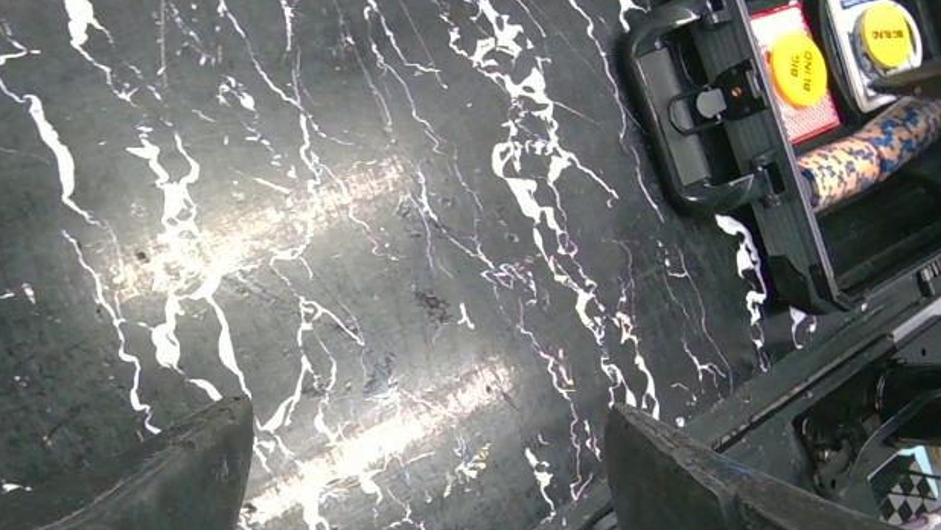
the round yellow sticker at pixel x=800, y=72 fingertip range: 421 millimeters.
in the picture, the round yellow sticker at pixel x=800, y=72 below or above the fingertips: Above.
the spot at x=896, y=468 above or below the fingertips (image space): Below.
